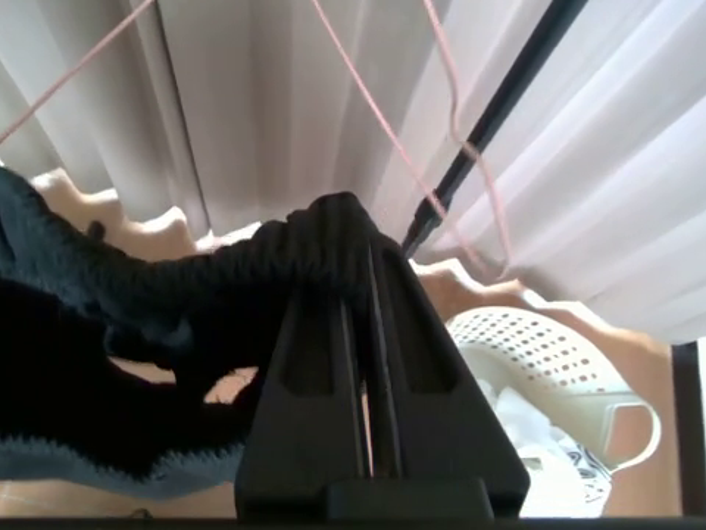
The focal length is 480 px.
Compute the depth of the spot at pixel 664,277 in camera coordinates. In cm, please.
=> 118.6 centimeters or so.
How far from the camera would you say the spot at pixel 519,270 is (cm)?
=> Roughly 132.3 centimeters.
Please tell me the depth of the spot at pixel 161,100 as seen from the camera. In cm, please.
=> Approximately 83.4 centimeters.
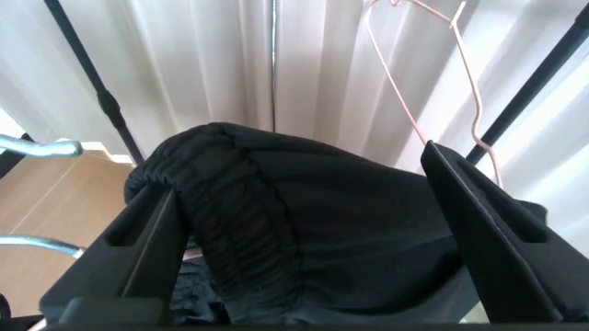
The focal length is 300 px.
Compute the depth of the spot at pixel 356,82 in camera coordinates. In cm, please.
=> 75.9 centimeters or so.
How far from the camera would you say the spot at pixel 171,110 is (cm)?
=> Roughly 104.5 centimeters.
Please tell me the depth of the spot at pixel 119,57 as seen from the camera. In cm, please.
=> Approximately 93.2 centimeters.
